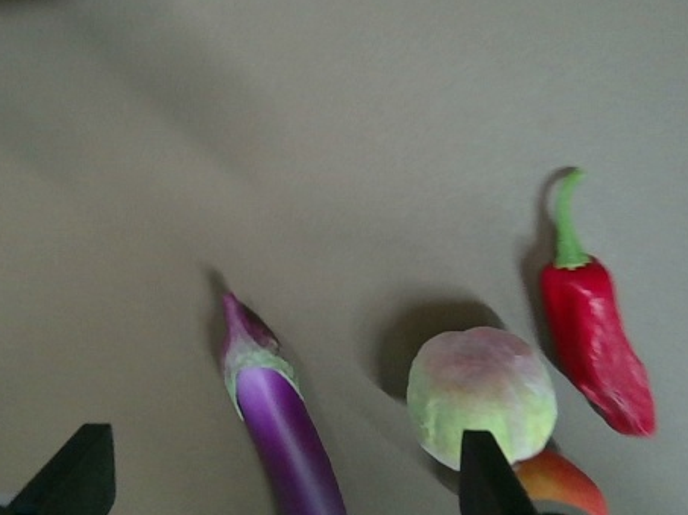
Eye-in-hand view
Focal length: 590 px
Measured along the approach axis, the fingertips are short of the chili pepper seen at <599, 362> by 15.5 cm.
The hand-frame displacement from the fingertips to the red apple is 13.8 cm to the right, 8.8 cm down and 16.5 cm forward.
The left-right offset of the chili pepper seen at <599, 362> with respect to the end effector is 16.0 cm to the right.
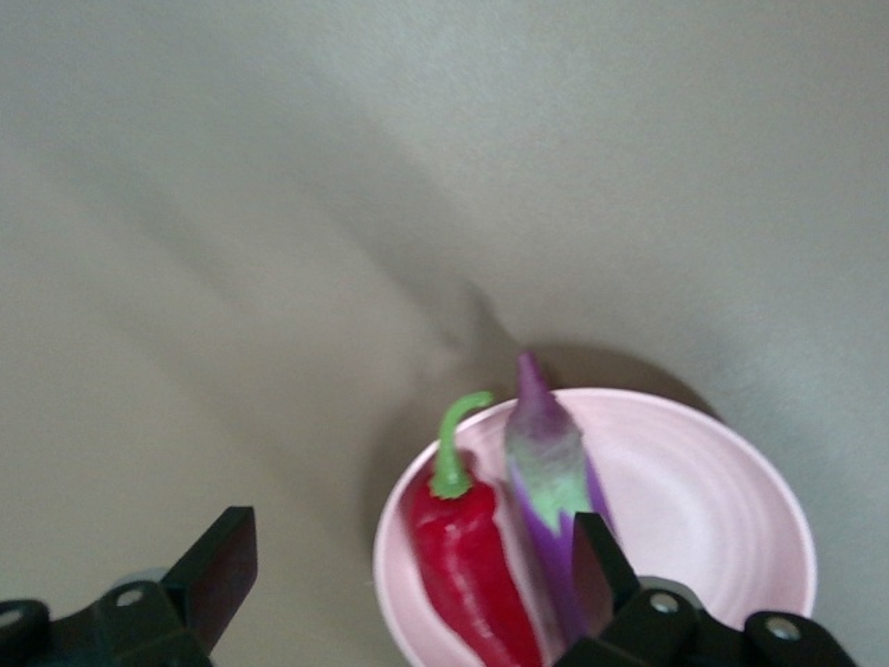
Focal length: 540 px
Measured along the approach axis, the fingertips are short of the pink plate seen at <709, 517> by 8.7 cm.
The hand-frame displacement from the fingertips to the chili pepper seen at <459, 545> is 1.5 cm to the right, 3.6 cm down and 7.1 cm forward.
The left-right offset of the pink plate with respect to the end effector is 13.4 cm to the right.
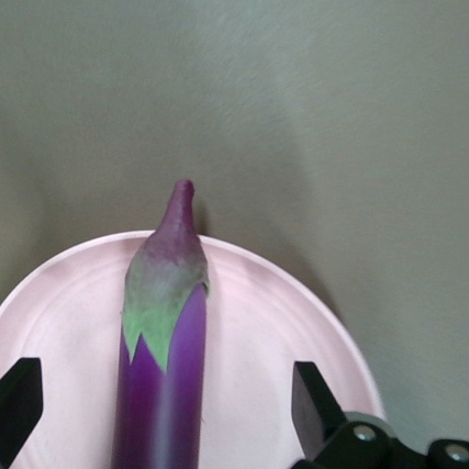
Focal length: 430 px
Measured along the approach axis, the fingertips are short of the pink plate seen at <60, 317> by 5.1 cm.
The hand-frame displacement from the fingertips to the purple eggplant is 0.1 cm to the left, 2.2 cm up and 0.5 cm back.
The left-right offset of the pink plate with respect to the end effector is 5.7 cm to the left.
